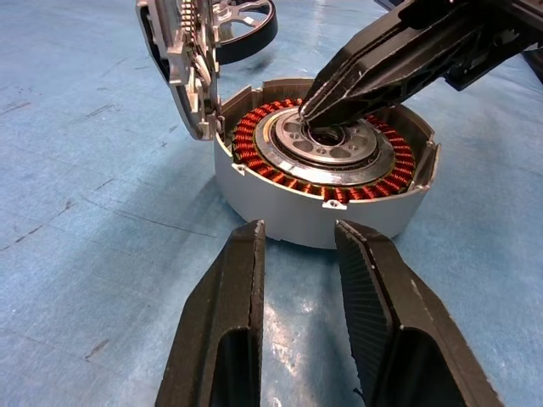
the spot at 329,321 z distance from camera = 4.4 inches
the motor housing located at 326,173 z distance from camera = 4.9 inches
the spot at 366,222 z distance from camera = 4.3 inches
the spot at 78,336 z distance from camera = 4.0 inches
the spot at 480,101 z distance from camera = 9.7 inches
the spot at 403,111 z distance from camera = 5.9 inches
